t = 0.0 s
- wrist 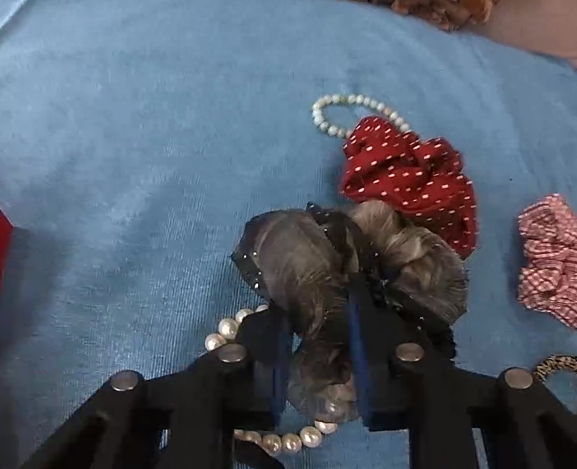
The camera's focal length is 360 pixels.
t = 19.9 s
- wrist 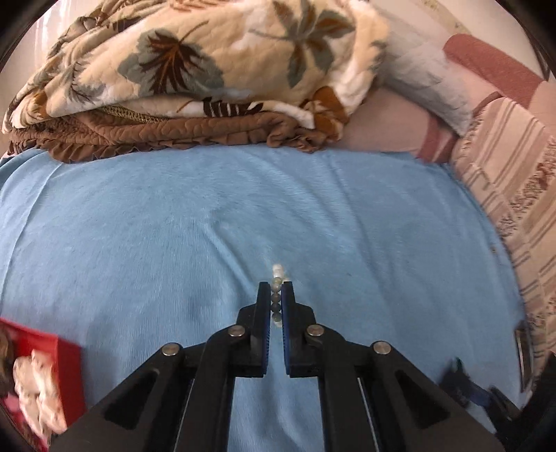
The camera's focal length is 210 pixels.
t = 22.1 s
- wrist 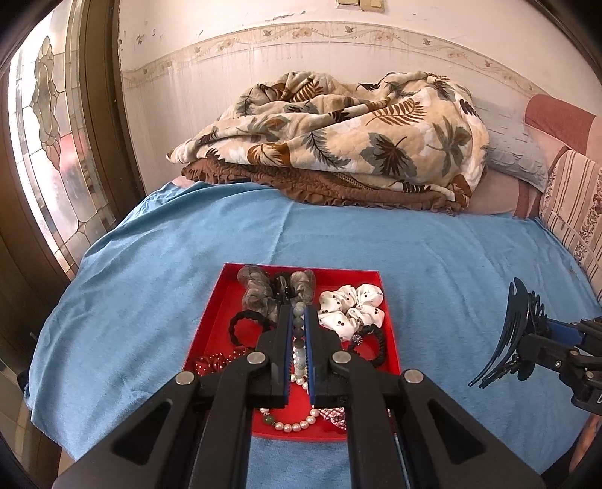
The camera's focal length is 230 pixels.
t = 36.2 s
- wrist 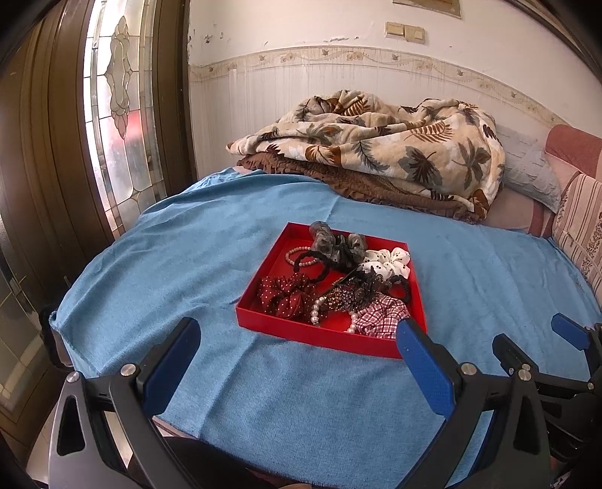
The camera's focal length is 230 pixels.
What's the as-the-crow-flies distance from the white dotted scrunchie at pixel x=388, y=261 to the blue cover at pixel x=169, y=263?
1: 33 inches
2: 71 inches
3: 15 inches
3: 15 inches
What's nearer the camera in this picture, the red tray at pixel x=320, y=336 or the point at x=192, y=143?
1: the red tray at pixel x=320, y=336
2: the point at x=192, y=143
1: the red tray at pixel x=320, y=336
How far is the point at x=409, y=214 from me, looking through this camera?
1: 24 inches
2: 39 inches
1: 24 inches
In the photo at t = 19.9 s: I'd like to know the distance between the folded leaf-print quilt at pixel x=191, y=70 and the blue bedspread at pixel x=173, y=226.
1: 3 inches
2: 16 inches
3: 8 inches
3: 8 inches
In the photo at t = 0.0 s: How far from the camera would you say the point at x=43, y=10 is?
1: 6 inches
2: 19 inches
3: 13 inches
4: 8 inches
4: 8 inches
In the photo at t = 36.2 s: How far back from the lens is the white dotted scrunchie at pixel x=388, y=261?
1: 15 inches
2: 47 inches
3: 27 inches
1: 15 inches
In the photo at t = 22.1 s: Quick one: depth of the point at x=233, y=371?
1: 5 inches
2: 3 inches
2: 3 inches
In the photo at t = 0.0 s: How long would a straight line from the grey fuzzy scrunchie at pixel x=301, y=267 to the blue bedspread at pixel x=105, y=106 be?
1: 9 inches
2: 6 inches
2: 6 inches
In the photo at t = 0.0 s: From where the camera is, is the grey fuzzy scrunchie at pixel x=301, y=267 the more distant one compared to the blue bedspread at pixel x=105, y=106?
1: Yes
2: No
2: No
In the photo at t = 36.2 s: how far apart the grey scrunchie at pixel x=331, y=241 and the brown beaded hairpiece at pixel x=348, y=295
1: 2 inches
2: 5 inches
2: 5 inches
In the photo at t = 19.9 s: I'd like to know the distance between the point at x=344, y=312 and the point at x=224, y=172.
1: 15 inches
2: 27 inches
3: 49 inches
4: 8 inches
4: 8 inches
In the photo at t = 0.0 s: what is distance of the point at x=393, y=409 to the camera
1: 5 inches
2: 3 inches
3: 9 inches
2: 3 inches
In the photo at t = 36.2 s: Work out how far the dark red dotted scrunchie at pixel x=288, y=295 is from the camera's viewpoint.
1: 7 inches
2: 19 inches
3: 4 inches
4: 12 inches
4: 12 inches
